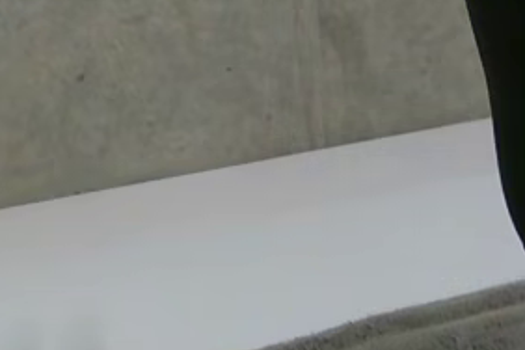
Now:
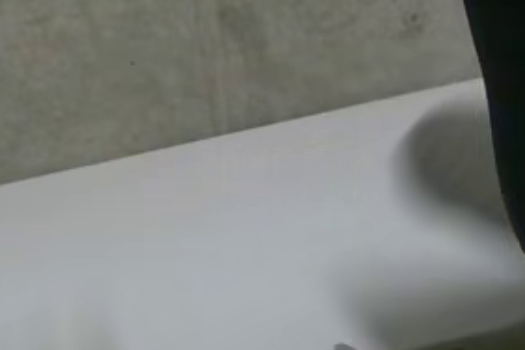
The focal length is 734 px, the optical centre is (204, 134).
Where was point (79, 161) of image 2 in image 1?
[169, 170]
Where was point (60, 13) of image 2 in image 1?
[158, 13]
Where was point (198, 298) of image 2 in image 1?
[342, 280]
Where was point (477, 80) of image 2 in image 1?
out of view
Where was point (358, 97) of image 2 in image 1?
[459, 115]
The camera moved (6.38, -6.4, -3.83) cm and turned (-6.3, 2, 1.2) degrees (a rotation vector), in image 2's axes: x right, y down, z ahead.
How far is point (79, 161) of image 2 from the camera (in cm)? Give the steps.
In image 1: (169, 170)
Lens distortion: small
Without the rotation = (169, 170) rotated by (6.3, -2, -1.2) degrees = (143, 90)
Shift in y = 90 - 161 = -71 px
Pixels from centre = 90 - 134 = -44 px
Depth = (focal length * move down - pixels from centre * move ahead) / shift = (734 * (-6.4) - (-44) * (-3.83)) / (-71) = (-4697.6 - 168.52) / (-71) = -4866.12 / (-71) = 68.5 cm
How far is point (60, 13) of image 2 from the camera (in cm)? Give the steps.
In image 1: (158, 13)
Lens distortion: small
Without the rotation = (158, 13) rotated by (6.3, -2, -1.2) degrees = (127, -71)
Shift in y = -71 - 13 = -84 px
Pixels from centre = -71 - 134 = -205 px
Depth = (focal length * move down - pixels from centre * move ahead) / shift = (734 * (-6.4) - (-205) * (-3.83)) / (-84) = (-4697.6 - 785.15) / (-84) = -5482.75 / (-84) = 65.3 cm
